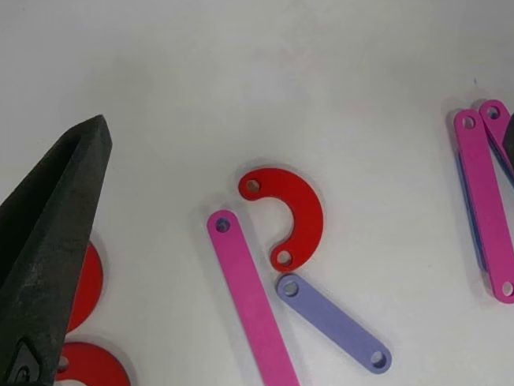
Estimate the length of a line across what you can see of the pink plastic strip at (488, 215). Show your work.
Actual size ≈ 13.0 cm
Edges: (464, 111), (508, 302)
Size in the image = √((508 - 464)² + (302 - 111)²) = 196 px
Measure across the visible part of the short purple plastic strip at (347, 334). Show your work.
Actual size ≈ 9.0 cm
Edges: (279, 278), (388, 367)
Size in the image = √((388 - 279)² + (367 - 278)²) = 141 px
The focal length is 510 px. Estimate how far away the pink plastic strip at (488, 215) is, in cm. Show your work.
Distance from the camera = focal length · actual size / size in the image = 510 · 13.0 / 196 = 33.8 cm
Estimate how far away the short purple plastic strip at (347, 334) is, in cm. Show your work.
Distance from the camera = focal length · actual size / size in the image = 510 · 9.0 / 141 = 32.6 cm
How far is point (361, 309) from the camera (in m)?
0.328
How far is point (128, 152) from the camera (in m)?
0.330
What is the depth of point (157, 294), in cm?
31.7
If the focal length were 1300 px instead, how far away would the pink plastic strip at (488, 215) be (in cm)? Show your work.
Distance from the camera = focal length · actual size / size in the image = 1300 · 13.0 / 196 = 86.2 cm
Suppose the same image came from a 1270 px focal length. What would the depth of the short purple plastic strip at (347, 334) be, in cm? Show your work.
Distance from the camera = focal length · actual size / size in the image = 1270 · 9.0 / 141 = 81.1 cm
